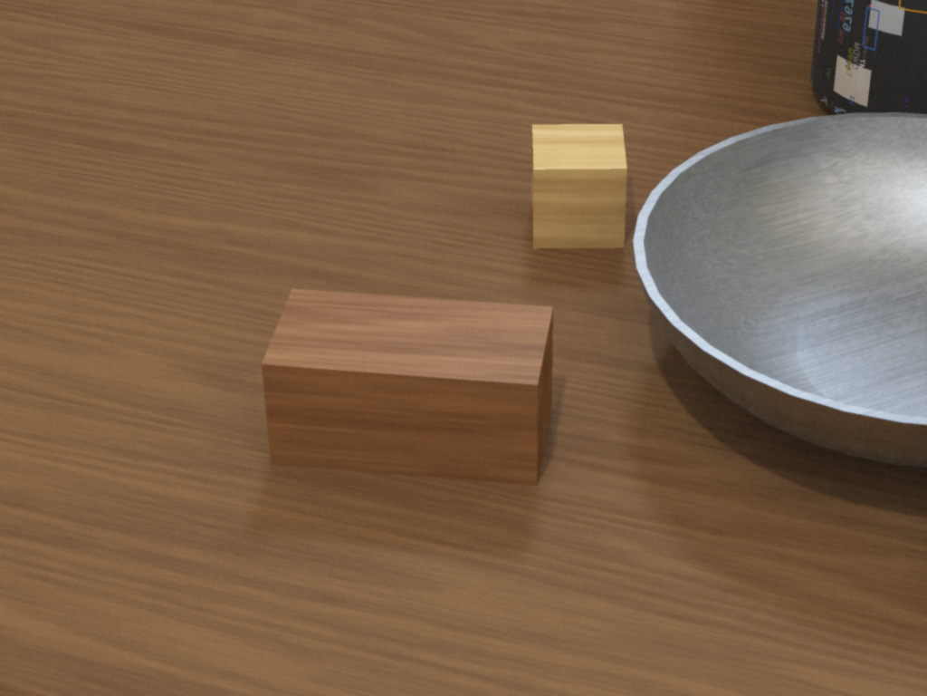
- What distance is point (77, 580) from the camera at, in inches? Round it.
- around 20 inches
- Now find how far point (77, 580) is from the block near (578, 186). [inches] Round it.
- around 9 inches
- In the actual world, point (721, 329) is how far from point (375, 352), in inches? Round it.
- around 5 inches
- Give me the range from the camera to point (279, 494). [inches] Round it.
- around 22 inches
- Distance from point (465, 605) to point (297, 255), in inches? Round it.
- around 7 inches
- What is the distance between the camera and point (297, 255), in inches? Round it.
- around 26 inches
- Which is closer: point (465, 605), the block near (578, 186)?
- point (465, 605)
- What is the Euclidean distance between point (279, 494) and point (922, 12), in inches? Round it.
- around 11 inches
